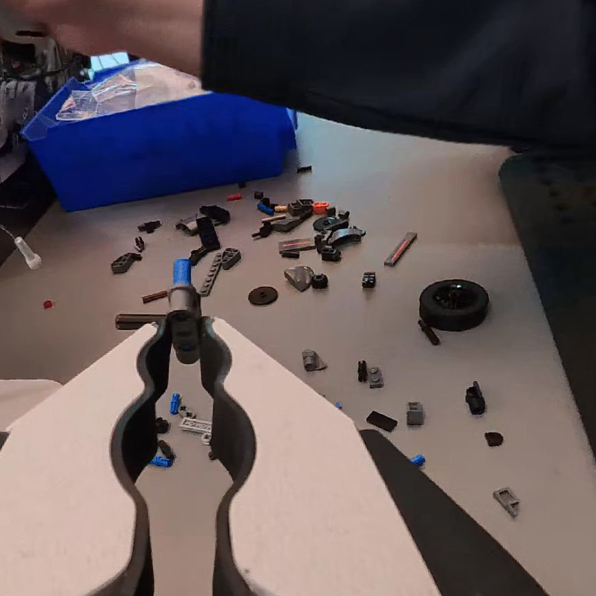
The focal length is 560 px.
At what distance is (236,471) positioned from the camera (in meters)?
0.096

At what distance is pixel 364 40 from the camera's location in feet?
1.150

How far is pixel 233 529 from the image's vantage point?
7.2 centimetres

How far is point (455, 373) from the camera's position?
0.374m

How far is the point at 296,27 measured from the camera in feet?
1.134

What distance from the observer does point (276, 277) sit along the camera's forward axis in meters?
0.488

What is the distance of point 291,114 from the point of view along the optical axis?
61.0 centimetres
